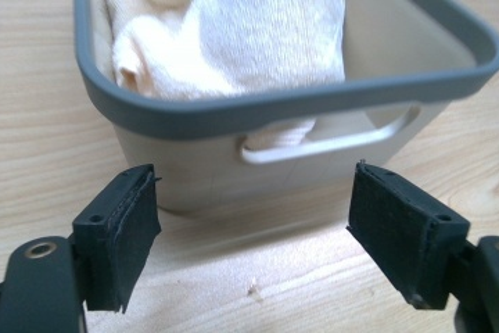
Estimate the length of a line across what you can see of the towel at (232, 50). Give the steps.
Real size ~ 12.3 cm
Endpoints: (114, 50), (341, 50)
Size in the image = 341 - 114 = 227 px
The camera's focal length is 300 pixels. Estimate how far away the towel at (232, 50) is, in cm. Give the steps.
Depth = focal length * real size / size in the image = 300 * 12.3 / 227 = 16.3 cm
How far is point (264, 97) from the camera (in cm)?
10.1
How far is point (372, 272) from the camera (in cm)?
16.5
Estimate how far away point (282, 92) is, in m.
0.103
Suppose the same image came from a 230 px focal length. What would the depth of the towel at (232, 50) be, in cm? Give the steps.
Depth = focal length * real size / size in the image = 230 * 12.3 / 227 = 12.5 cm
